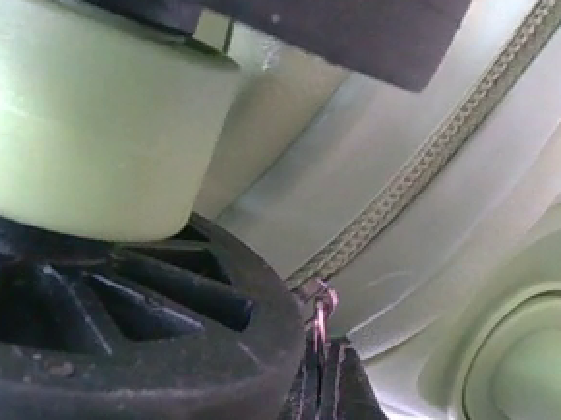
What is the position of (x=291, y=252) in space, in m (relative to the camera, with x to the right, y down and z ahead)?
(0.002, 0.008, 0.142)

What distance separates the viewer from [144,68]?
80mm

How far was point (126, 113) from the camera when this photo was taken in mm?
81

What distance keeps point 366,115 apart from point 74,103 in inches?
2.54

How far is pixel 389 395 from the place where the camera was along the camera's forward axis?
183mm

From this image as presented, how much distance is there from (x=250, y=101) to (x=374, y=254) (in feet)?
0.138

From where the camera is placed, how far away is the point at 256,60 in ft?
0.415

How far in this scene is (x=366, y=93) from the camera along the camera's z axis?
0.430 ft

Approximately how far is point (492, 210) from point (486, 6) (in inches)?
1.70

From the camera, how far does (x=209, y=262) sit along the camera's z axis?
0.363 ft

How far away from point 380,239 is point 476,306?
40 mm

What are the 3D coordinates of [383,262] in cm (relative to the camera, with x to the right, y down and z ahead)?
(2.1, 1.1, 15.3)

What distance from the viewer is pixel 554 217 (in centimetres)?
16.9

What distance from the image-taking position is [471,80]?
0.135 meters

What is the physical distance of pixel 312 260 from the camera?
145 millimetres

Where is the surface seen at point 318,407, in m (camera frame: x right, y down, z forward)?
(0.006, 0.029, 0.111)
